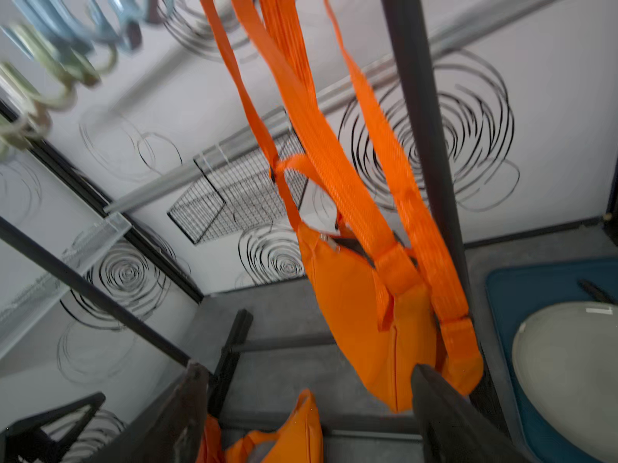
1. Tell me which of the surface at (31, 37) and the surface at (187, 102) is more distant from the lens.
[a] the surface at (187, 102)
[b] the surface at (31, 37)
[a] the surface at (187, 102)
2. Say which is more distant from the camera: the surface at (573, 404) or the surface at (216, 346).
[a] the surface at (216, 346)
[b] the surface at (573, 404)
[a] the surface at (216, 346)
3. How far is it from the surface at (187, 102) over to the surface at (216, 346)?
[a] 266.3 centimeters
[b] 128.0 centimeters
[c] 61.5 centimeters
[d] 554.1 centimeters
[c] 61.5 centimeters
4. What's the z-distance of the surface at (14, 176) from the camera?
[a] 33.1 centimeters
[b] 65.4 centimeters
[b] 65.4 centimeters
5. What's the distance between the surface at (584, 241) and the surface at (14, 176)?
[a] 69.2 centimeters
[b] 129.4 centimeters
[b] 129.4 centimeters
